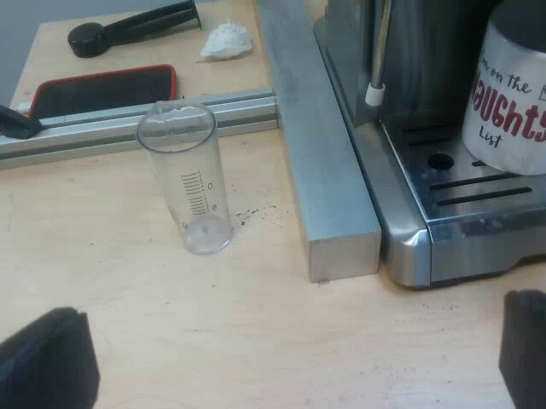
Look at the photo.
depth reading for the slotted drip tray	14.0 inches
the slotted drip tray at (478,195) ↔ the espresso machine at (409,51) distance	4.5 inches
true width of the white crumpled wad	2.0 inches
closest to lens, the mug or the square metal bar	The mug
